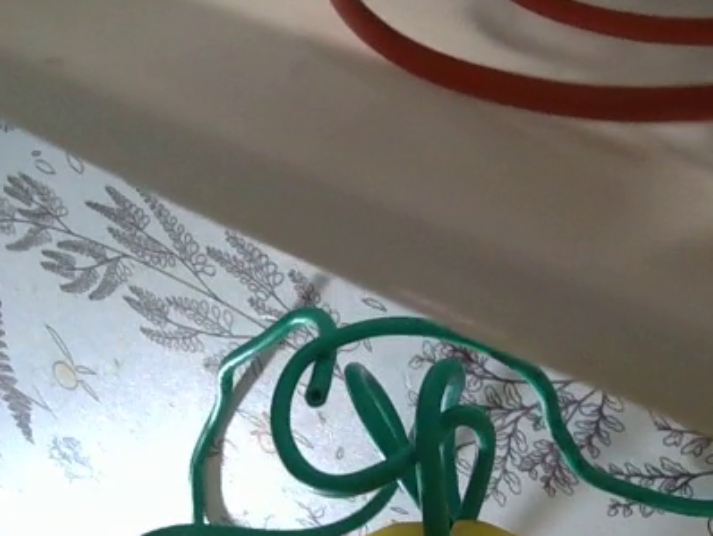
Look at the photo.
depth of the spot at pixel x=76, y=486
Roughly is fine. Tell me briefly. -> Close to 198 millimetres.
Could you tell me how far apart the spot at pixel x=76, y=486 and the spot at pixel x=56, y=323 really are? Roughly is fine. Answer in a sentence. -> I'd say 50 millimetres.
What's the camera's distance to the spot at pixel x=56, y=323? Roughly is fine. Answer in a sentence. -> That's 179 millimetres.
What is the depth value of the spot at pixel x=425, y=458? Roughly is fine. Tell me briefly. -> Close to 93 millimetres.
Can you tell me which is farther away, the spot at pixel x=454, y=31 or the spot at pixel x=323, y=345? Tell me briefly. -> Probably the spot at pixel x=323, y=345.
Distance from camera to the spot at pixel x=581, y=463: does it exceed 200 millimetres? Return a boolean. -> False
